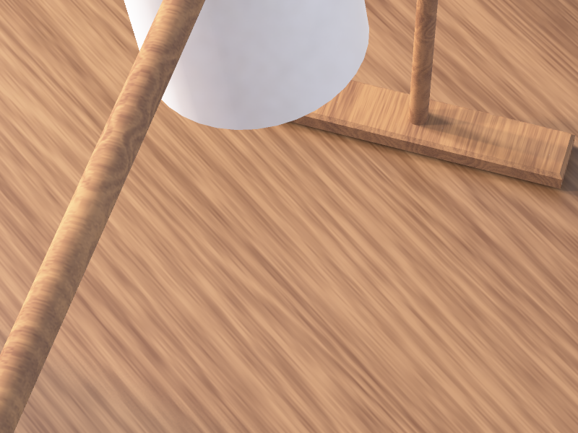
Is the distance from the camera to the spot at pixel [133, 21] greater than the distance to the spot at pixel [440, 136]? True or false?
False
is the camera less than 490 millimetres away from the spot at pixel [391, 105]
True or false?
False
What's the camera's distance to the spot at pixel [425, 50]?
Roughly 990 millimetres.
